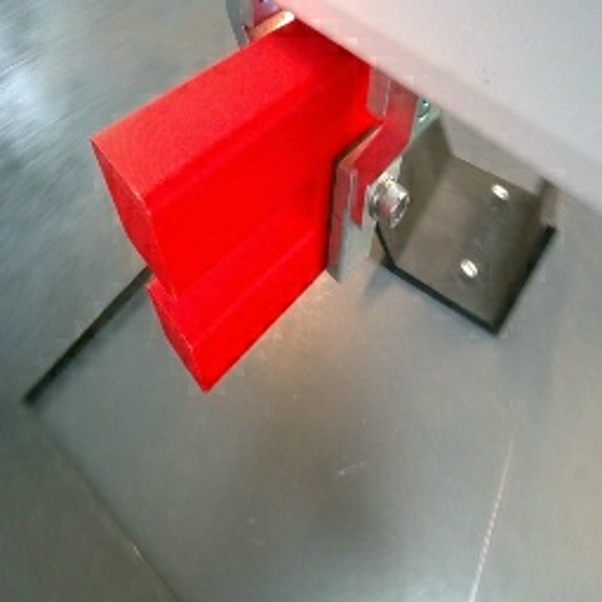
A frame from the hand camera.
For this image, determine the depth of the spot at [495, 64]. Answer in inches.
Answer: Looks like 2.4 inches.
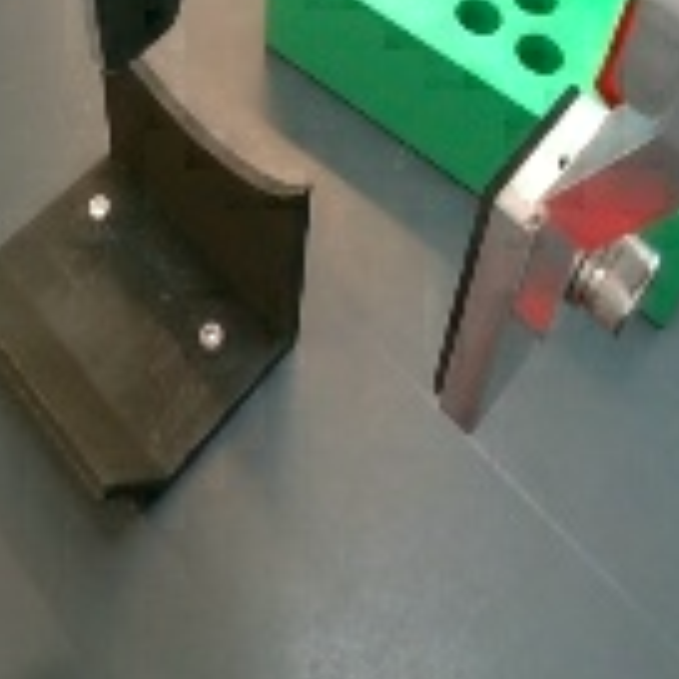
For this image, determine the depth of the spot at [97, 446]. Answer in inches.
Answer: Looks like 10.9 inches.
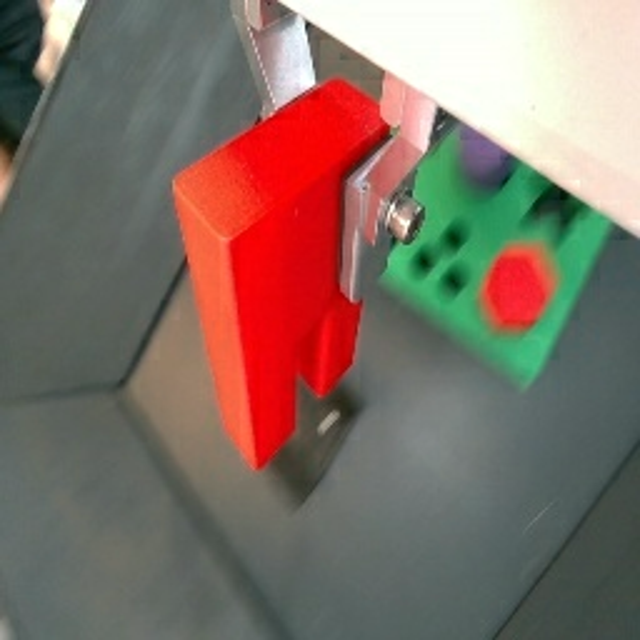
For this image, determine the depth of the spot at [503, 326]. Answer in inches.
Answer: Looks like 12.6 inches.
